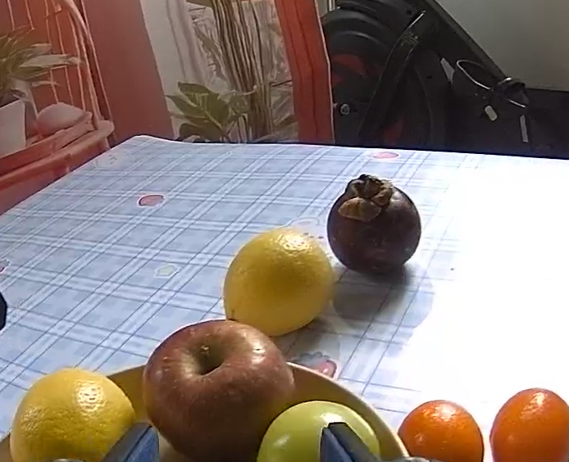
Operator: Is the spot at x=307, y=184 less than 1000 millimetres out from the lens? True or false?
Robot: True.
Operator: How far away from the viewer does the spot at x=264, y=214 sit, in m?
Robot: ~0.500 metres.
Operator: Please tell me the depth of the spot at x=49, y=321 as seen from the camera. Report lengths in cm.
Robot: ~40.2 centimetres.
